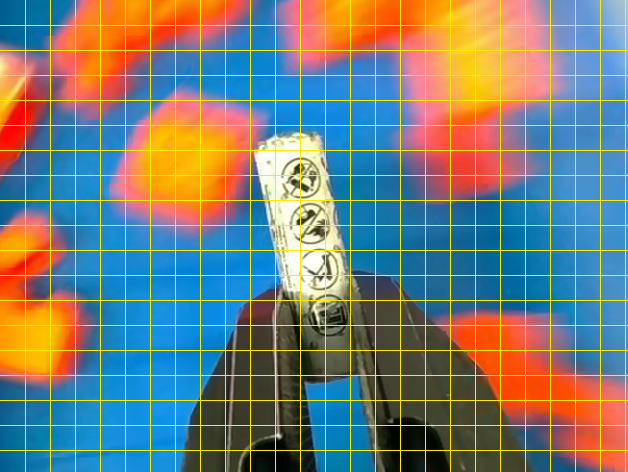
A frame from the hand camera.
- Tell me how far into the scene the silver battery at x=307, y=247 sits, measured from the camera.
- 9.7 cm.
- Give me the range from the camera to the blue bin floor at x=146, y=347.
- 15.0 cm.
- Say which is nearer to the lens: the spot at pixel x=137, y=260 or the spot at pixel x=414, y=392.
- The spot at pixel x=414, y=392.
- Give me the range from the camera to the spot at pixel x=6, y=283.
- 14.6 cm.
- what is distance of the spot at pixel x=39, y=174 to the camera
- 15.7 cm.
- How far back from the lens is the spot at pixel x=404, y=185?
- 17.9 cm.
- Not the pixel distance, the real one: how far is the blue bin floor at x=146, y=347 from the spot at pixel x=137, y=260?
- 2.7 cm.
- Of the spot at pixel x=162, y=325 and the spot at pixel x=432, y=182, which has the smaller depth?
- The spot at pixel x=162, y=325.
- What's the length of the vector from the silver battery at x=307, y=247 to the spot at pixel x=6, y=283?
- 10.3 cm.
